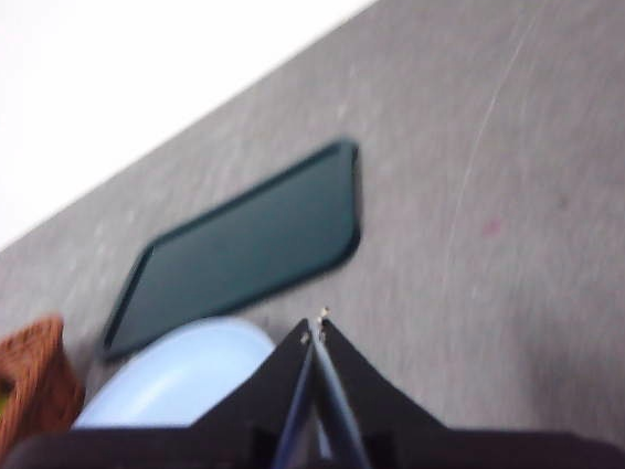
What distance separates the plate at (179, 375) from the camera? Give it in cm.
About 33.7 centimeters.
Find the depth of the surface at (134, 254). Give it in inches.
Roughly 22.0 inches from the viewpoint.
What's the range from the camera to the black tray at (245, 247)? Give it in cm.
It's about 40.9 centimeters away.
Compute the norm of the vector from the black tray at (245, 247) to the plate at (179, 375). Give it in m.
About 0.117 meters apart.
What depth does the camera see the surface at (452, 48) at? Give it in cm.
It's roughly 44.5 centimeters from the lens.
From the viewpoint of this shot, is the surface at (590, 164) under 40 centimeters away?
yes
